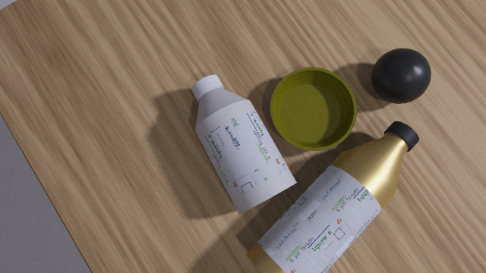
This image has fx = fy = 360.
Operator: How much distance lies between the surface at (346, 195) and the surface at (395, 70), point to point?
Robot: 13.2 cm
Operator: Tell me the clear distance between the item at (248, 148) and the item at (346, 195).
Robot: 1.2 cm
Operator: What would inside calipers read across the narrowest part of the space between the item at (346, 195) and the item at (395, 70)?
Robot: 2.2 cm
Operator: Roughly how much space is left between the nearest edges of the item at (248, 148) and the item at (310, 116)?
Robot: 1.1 cm
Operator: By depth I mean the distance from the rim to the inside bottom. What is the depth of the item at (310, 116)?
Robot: 2.0 cm
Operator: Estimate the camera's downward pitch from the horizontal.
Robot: 79°
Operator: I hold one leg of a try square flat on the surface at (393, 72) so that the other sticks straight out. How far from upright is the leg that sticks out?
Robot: 37°
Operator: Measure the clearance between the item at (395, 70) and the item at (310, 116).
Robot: 2.3 cm
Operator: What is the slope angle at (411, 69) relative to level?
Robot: 7°
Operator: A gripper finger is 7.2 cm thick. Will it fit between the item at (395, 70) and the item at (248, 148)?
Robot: yes
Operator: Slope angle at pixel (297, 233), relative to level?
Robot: 27°
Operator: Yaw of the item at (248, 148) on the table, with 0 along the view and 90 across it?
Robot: 30°
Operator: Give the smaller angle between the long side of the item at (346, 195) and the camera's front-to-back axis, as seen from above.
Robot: 44°
